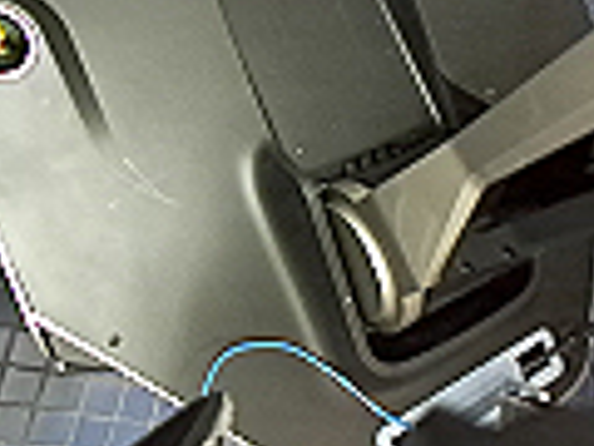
1. Where along the depth axis is the spot at pixel (155, 111), counting from the camera?
358 millimeters
2. Let me know the depth of the spot at pixel (289, 47).
436 millimeters
3. How far from the camera would you say the spot at pixel (240, 364) is?
359 millimeters
4. Tell me the distance between the camera and the spot at pixel (160, 304).
345 millimeters
